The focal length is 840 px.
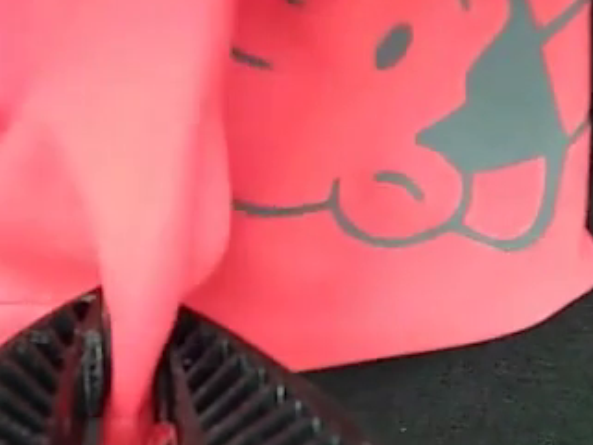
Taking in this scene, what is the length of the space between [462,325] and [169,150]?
8.3cm

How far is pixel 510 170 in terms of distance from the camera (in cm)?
18.0

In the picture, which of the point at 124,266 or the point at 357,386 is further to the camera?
the point at 357,386

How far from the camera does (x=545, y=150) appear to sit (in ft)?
0.599

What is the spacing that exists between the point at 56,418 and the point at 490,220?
0.109 m

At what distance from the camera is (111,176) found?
0.456 ft

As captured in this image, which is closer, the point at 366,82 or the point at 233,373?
the point at 233,373

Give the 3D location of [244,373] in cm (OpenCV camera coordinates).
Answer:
(-0.7, 2.0, 11.2)

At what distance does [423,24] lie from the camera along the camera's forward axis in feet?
0.546

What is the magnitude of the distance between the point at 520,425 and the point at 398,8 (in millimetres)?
111

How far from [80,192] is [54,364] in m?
0.037

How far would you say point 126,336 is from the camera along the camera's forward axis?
12.8 cm

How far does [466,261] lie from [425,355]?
0.113 feet

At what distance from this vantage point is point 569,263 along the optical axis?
0.654ft

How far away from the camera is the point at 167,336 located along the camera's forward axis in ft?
0.427

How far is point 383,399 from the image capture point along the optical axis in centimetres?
21.1

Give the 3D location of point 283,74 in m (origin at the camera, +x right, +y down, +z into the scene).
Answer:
(-0.003, -0.029, 0.166)

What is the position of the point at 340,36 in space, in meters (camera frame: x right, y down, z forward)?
(0.009, -0.036, 0.164)

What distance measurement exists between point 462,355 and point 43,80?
0.396 ft

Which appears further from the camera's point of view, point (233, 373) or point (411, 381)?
point (411, 381)

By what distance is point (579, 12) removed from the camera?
0.580 ft
